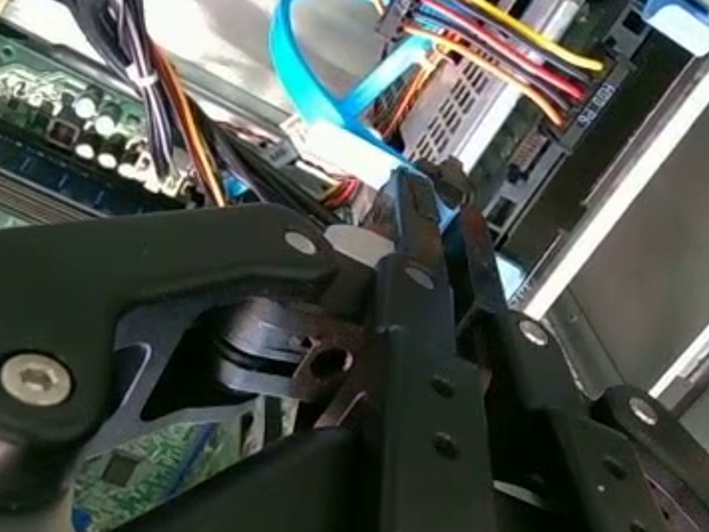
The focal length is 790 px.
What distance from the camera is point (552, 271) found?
0.210 meters

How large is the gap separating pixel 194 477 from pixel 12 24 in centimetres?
22.7

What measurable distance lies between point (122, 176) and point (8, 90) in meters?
0.054

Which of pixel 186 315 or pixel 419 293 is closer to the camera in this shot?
pixel 186 315

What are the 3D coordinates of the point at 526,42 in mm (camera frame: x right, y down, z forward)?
(39, -50, 177)

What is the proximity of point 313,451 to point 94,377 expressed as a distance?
0.082 feet

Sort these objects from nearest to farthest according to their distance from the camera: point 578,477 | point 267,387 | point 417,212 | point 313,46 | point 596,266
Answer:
point 578,477 < point 267,387 < point 417,212 < point 596,266 < point 313,46

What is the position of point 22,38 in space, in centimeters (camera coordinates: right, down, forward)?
(-13.0, -8.9, 31.2)

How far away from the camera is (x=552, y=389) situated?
112 mm

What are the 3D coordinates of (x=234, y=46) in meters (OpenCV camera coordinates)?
(-0.050, -0.090, 0.329)

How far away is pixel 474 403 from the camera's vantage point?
0.094 meters

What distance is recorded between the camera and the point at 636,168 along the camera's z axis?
7.76 inches

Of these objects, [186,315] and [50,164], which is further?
[50,164]

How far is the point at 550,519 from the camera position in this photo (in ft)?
0.296

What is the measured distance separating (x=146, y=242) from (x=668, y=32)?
0.431 ft

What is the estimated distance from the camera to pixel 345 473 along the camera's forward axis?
0.278 ft

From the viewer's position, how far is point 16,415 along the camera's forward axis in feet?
0.220

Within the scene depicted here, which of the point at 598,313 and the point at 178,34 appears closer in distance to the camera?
the point at 598,313

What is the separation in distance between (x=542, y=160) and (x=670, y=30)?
0.136 ft

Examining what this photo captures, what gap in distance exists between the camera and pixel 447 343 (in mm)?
108

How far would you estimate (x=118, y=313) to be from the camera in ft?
0.277

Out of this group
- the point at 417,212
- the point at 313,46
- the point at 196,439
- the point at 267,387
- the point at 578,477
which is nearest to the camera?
the point at 578,477

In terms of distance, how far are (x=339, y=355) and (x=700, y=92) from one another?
4.94 inches
